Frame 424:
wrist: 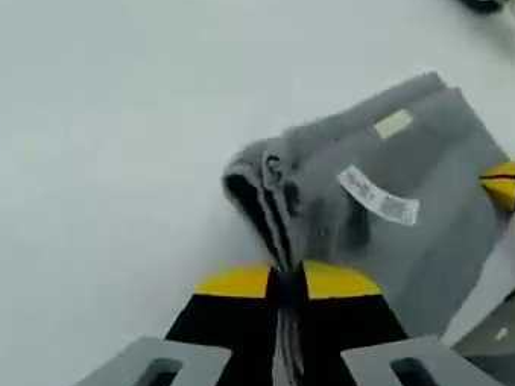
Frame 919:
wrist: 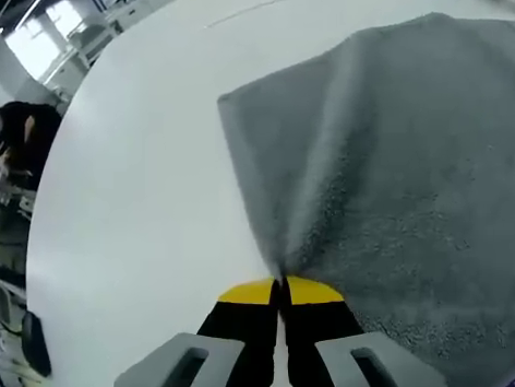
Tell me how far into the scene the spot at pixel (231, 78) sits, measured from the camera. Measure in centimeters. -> The depth is 22.5cm.
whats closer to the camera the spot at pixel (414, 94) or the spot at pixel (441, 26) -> The spot at pixel (414, 94), I think.
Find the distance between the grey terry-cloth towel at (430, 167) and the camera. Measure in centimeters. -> About 11.8cm.
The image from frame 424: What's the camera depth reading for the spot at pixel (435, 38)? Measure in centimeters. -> About 37.5cm from the camera.
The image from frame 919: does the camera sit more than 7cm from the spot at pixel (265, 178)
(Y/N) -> Y
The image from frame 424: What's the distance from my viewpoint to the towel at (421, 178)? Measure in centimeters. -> 24.0cm or so.
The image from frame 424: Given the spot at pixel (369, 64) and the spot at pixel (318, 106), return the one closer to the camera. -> Should be the spot at pixel (318, 106).
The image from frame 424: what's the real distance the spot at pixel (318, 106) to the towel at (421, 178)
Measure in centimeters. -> About 10.5cm apart.
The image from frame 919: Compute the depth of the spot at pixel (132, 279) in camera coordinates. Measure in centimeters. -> I'd estimate 15.9cm.
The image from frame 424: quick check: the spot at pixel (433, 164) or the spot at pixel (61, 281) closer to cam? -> The spot at pixel (61, 281) is closer to the camera.
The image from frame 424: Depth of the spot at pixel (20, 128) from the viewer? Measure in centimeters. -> 16.8cm from the camera.
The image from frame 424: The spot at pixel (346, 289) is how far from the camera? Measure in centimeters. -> The depth is 9.2cm.
